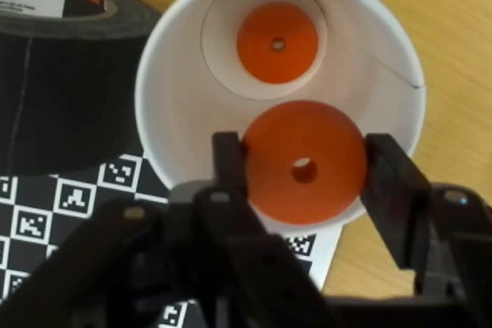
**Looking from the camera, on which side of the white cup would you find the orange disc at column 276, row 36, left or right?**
right

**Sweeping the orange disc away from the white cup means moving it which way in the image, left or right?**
right

